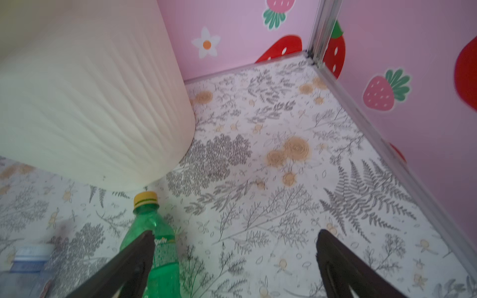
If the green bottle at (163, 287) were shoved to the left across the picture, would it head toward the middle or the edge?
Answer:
The edge.
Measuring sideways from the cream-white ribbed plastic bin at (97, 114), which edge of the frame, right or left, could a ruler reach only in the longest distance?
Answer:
Right.
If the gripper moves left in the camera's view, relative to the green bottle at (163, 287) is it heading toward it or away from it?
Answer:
Toward it.
